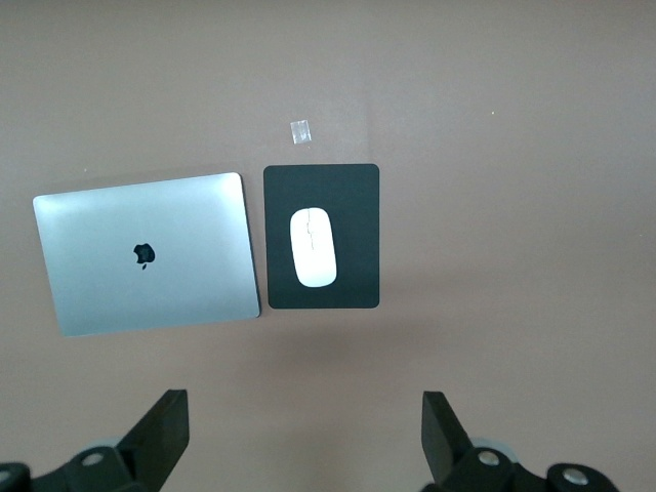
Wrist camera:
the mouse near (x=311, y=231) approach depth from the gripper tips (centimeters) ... 39.4
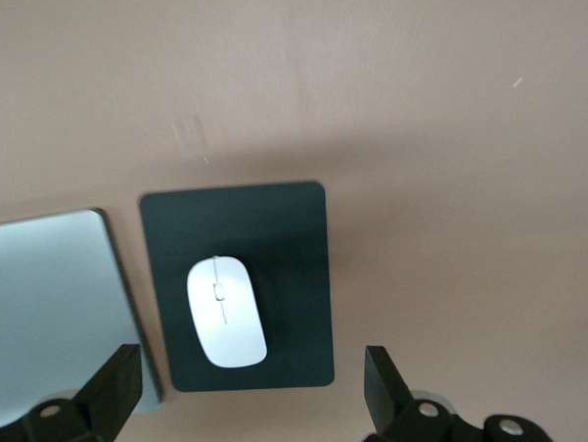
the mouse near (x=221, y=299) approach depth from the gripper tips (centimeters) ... 16.4
